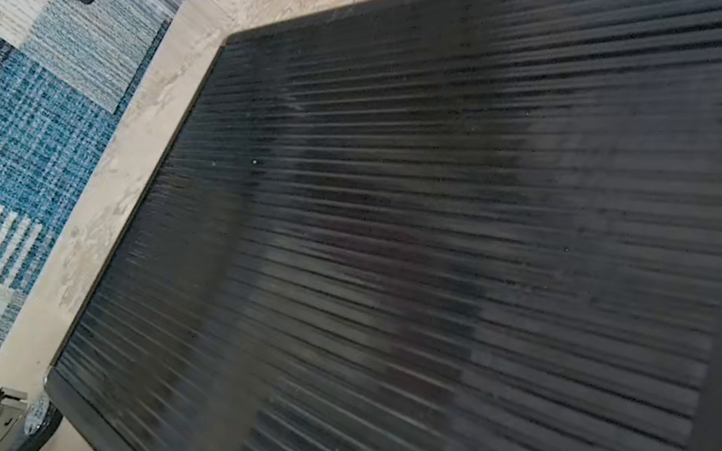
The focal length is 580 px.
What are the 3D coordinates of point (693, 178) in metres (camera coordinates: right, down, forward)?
(0.077, -0.010, 0.130)

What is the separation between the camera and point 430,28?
0.229 m

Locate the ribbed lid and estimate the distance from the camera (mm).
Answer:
(464, 258), 164 mm

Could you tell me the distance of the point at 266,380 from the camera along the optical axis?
0.640ft

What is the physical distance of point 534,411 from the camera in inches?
5.12

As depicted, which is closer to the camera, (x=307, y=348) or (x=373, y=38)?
(x=307, y=348)

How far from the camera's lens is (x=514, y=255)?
0.503 ft

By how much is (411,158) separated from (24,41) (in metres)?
0.591

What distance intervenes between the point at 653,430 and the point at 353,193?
0.410 ft

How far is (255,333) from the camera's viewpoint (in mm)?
211

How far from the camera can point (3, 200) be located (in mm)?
622

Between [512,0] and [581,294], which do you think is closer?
[581,294]

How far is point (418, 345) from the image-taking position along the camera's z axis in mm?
160

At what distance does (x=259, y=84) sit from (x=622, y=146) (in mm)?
201

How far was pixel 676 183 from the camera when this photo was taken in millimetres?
132

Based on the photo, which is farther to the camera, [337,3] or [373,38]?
[337,3]

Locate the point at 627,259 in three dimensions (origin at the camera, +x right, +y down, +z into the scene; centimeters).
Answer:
(6.2, 0.7, 13.2)

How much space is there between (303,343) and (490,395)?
2.85 inches
